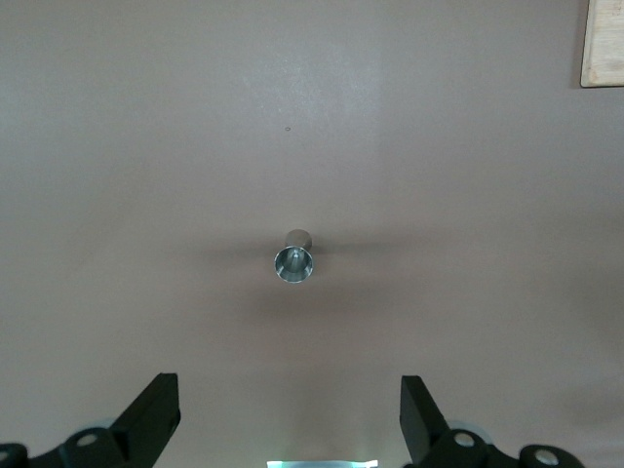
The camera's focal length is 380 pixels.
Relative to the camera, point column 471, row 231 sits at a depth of 573 mm.
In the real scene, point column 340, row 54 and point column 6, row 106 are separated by 477 mm, point to point.
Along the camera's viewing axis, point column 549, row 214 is 566 mm out.
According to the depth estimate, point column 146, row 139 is 541 mm from the camera.
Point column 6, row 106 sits 531 mm from the camera.
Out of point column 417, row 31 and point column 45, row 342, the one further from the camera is point column 45, row 342.
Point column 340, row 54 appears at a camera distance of 514 mm.
